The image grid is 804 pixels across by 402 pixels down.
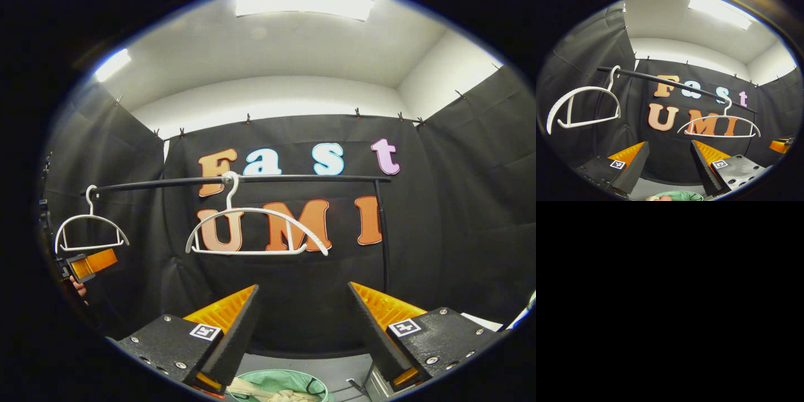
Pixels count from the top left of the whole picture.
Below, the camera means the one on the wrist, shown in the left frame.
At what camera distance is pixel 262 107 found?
166.1 centimetres

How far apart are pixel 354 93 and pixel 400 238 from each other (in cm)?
188.1

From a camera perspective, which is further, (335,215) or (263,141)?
(263,141)

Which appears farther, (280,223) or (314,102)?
(314,102)

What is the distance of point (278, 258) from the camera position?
3.048 ft

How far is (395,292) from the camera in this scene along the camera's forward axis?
2.416ft

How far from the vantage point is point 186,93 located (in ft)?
5.52

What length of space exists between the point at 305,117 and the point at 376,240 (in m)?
1.03

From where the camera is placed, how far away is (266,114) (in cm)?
132.4

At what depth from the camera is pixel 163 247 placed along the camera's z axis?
95.9 centimetres

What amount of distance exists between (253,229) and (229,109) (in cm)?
141.9

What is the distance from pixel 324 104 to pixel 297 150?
105.9 centimetres

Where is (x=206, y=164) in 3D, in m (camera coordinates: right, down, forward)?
(-0.423, -0.273, 1.120)

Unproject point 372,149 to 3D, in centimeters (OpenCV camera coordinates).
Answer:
(64.9, -38.1, 95.1)

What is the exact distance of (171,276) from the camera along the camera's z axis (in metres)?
0.90

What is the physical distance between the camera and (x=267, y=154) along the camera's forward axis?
108.3 cm

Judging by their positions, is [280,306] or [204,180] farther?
[280,306]

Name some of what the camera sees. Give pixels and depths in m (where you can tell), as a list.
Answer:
- green hamper [276,385]
- grey floor strip [332,371]
- rail [276,178]: 0.422 m
- small hanger [91,227]
